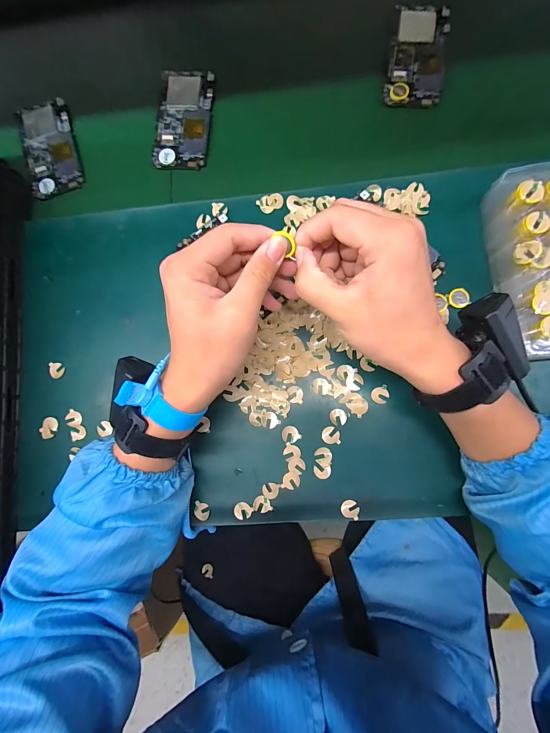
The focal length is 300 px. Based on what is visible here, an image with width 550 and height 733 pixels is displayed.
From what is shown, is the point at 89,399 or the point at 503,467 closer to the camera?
the point at 503,467

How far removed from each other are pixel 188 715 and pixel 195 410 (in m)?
0.259

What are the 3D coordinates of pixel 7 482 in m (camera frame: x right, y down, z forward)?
(-0.277, 0.122, 0.307)

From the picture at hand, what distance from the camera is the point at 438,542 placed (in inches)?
17.29

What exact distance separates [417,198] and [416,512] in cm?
32.2

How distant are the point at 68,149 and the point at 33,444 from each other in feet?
1.118

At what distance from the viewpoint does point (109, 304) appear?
348 millimetres

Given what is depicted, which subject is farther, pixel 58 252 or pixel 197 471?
pixel 58 252

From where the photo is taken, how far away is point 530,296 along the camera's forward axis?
0.273 metres

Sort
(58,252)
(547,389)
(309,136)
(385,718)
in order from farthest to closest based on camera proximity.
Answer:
(309,136) → (58,252) → (547,389) → (385,718)

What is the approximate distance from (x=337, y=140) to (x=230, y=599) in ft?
2.597

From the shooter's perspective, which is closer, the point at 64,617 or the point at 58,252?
the point at 64,617

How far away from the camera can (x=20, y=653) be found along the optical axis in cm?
20.7

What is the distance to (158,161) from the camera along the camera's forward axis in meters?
0.371

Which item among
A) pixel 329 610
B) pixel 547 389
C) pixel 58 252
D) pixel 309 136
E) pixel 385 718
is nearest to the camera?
pixel 385 718

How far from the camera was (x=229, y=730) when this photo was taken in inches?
7.51

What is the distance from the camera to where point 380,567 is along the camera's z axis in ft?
1.424

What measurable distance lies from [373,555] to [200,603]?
266 mm

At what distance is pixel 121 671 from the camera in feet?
0.763

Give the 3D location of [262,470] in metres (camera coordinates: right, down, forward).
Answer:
(-0.013, 0.110, 0.309)

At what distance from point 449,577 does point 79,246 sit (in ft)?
2.101

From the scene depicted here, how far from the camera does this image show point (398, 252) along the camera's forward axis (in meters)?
0.188

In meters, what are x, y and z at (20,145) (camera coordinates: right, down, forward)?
(-0.299, -0.257, 0.377)
